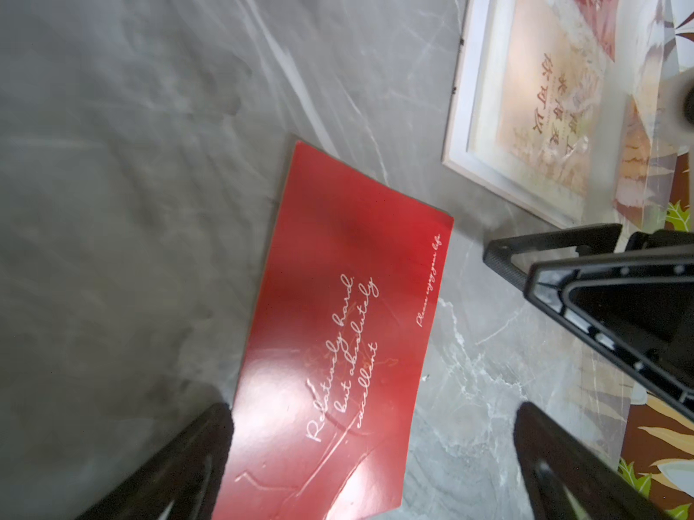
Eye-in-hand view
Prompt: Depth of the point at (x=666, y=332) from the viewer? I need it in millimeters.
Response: 119 millimeters.

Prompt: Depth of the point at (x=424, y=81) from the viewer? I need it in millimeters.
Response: 135 millimeters.

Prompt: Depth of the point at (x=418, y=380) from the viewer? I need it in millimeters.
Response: 156 millimeters.

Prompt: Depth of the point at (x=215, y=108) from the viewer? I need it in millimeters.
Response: 90 millimeters.

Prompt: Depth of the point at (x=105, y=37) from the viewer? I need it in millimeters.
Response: 76 millimeters.

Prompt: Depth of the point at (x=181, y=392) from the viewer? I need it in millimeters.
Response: 94 millimeters.

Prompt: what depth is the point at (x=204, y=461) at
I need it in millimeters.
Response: 85 millimeters.

